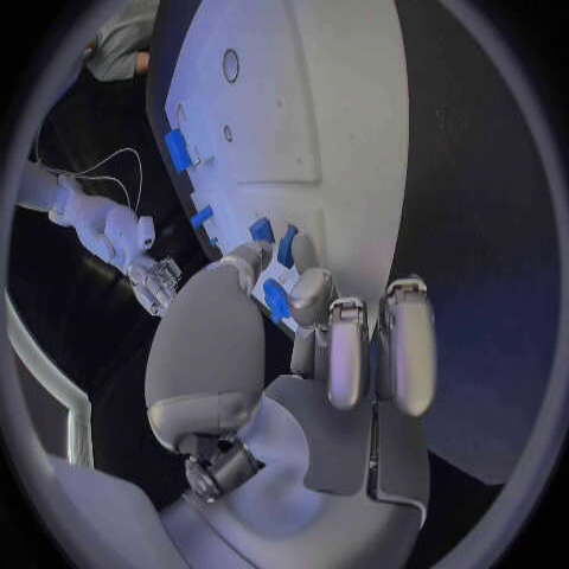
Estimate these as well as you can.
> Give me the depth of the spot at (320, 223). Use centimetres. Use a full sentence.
The range from the camera to the spot at (320, 223) is 11.2 centimetres.
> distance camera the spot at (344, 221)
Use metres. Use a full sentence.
The camera is separated from the spot at (344, 221) by 0.100 metres.
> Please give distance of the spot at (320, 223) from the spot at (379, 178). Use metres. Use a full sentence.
Measured point to point, the spot at (320, 223) and the spot at (379, 178) are 0.050 metres apart.
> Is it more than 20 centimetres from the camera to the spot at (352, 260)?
No.
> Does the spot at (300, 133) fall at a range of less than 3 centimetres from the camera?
No.
